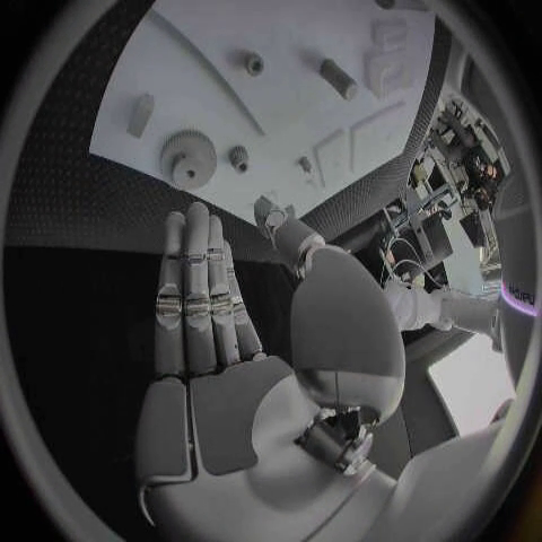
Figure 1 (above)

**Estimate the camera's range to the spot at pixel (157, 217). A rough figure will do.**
about 0.18 m

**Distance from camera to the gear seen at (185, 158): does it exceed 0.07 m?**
yes

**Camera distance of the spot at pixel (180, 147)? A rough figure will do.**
about 0.11 m

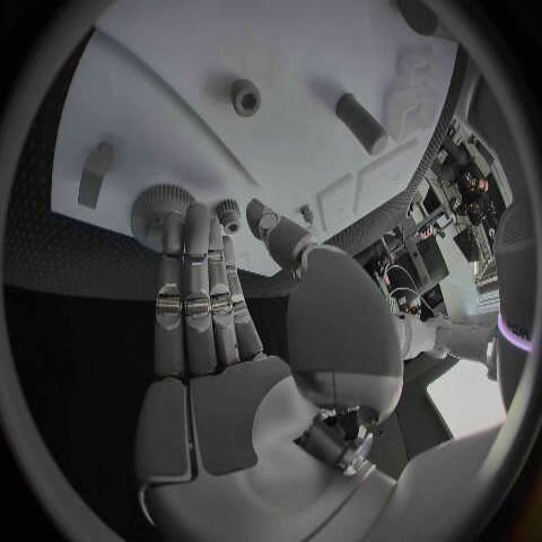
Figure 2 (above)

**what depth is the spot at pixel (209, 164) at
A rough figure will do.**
about 0.10 m

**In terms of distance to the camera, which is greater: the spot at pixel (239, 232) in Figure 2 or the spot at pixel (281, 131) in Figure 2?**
the spot at pixel (239, 232) in Figure 2

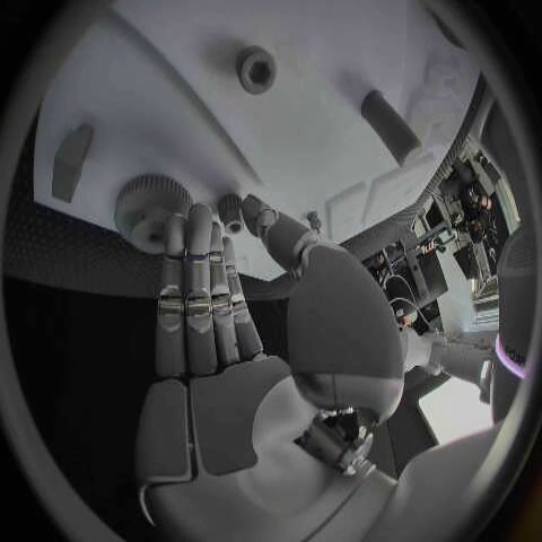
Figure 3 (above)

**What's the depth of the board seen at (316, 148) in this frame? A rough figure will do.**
about 0.10 m

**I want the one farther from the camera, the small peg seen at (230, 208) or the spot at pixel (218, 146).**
the small peg seen at (230, 208)

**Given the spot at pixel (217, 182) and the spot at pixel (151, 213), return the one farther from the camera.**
the spot at pixel (217, 182)

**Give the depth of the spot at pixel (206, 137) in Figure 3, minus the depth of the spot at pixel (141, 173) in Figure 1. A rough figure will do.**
-0.05 m

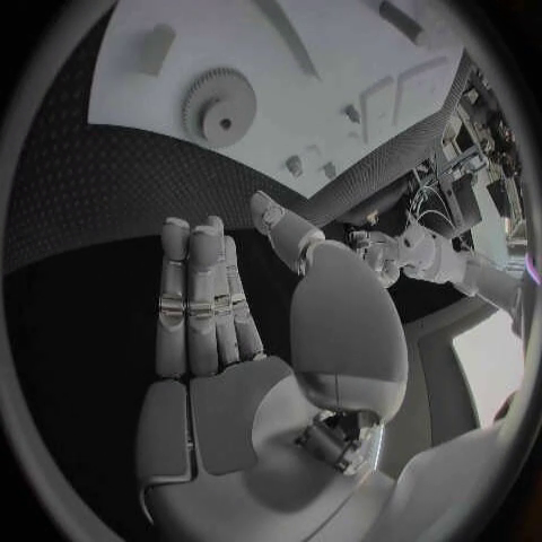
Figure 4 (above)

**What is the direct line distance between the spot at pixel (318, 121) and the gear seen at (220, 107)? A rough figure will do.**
about 0.13 m

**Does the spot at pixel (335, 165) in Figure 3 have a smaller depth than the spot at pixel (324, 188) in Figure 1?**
yes

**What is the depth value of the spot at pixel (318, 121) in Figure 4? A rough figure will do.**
about 0.15 m

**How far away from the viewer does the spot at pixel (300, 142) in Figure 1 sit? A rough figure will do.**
about 0.17 m

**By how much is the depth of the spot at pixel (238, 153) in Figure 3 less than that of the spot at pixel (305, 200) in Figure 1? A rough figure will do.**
0.22 m

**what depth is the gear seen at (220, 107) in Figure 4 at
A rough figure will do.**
about 0.08 m

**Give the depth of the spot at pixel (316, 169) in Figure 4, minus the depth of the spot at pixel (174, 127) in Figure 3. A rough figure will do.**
0.20 m

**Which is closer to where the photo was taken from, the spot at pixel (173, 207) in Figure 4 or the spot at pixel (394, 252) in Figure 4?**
the spot at pixel (173, 207) in Figure 4

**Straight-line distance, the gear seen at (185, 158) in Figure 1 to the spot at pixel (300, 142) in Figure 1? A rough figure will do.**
about 0.14 m

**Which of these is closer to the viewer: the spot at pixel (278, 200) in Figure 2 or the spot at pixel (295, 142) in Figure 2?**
the spot at pixel (295, 142) in Figure 2

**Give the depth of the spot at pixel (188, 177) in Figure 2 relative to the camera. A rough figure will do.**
about 0.10 m

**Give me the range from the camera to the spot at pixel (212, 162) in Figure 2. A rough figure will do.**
about 0.10 m

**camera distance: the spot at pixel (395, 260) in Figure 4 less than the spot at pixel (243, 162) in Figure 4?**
no

